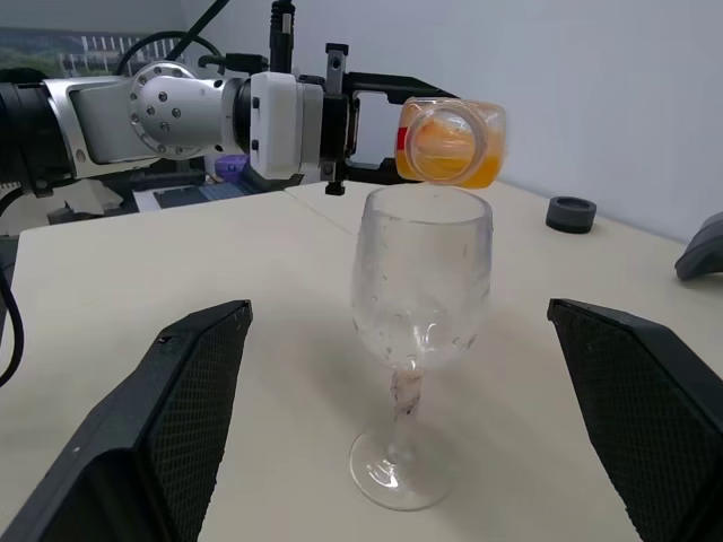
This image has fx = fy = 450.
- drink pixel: (451, 146)
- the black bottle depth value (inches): not in the image
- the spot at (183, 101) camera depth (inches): 11
